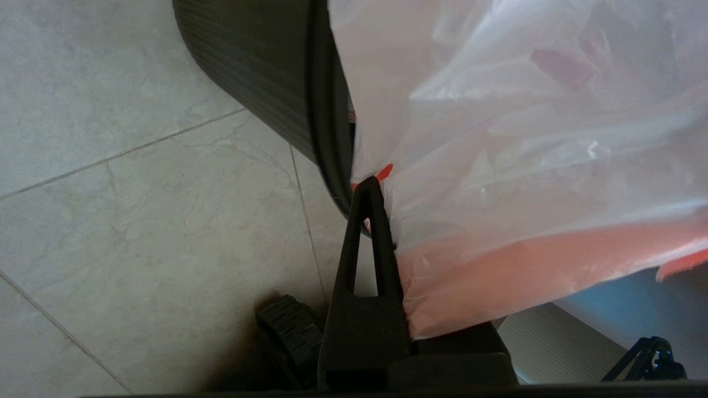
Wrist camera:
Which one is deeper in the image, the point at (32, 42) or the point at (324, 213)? The point at (324, 213)
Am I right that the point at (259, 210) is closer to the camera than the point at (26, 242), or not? No
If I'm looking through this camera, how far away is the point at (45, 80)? About 28.3 cm
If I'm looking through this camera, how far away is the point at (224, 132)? About 39.4 cm
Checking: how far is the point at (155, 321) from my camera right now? About 43.8 cm
